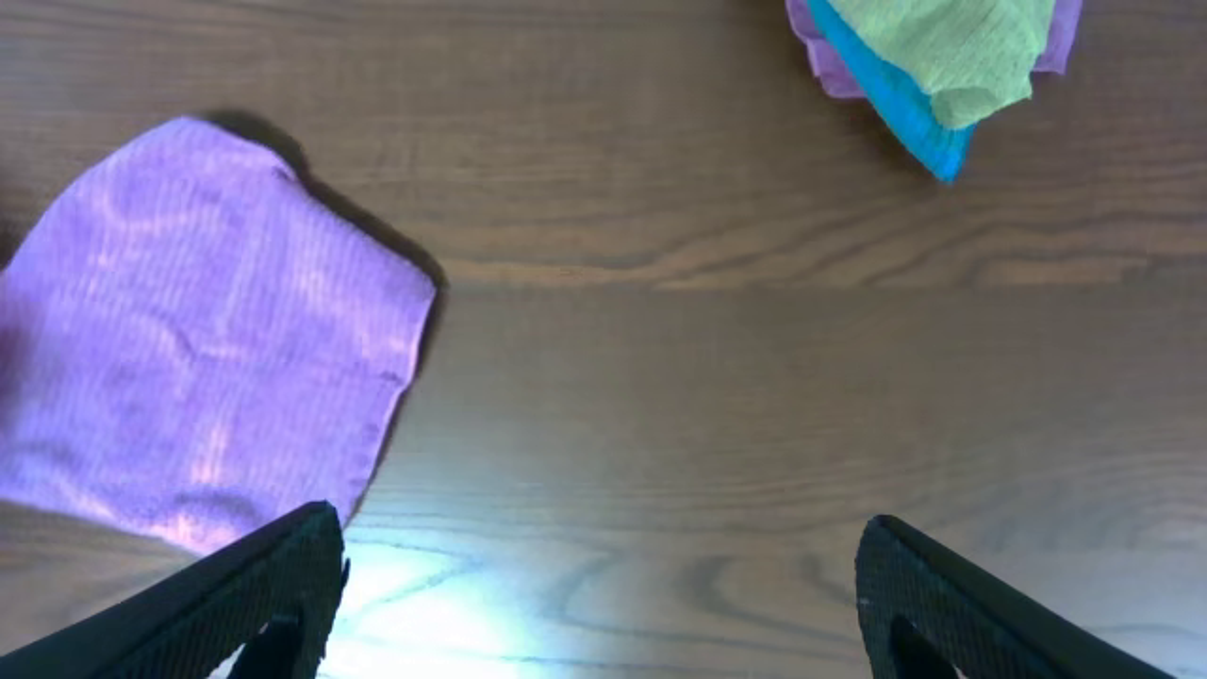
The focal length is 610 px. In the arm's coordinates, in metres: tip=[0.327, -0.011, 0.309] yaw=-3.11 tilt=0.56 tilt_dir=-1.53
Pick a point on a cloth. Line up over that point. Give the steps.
Cloth: at (212, 314)
Where the gripper would land: (603, 450)
Gap right in the picture: about -0.271 m
Gap up in the picture: about 0.091 m
Picture right, in the arm's axes = (cos(yaw), sin(yaw)) = (cos(-3.11), sin(-3.11)) = (-1.000, -0.032)
Picture up, in the arm's axes = (-sin(yaw), cos(yaw)) = (0.032, -1.000)
Move = gap right * picture right + gap up * picture up = -0.271 * (-1.000, -0.032) + 0.091 * (0.032, -1.000) = (0.274, -0.082) m
Target = tip + move = (0.327, -0.011) + (0.274, -0.082) = (0.601, -0.093) m
Length of the move = sqrt(0.274^2 + (-0.082)^2) = 0.286 m
Lined up before the move (within 0.02 m)? 0.286 >= 0.02, so no
